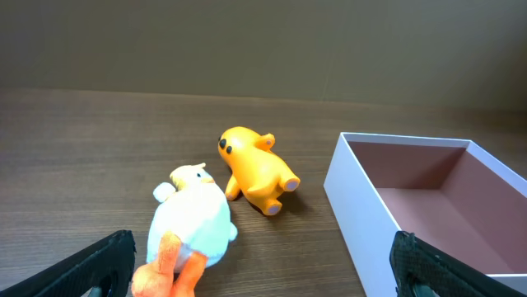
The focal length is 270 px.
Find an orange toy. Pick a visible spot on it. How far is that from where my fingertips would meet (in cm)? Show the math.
Where the fingertips would meet: pixel (261, 244), depth ~ 9.5 cm
Orange toy: pixel (262, 177), depth ~ 30.7 cm
Ahead = object depth - fingertip depth = 30.7 - 9.5 = 21.2 cm
Right of the fingertips ~ -0.1 cm
Down from the fingertips ~ -0.1 cm
Total distance = sqrt(ahead**2 + right**2 + down**2) = sqrt(21.2**2 + (-0.1)**2 + (-0.1)**2) = 21.2 cm
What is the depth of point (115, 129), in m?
0.452
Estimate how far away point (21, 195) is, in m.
0.312
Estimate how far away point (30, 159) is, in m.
0.365
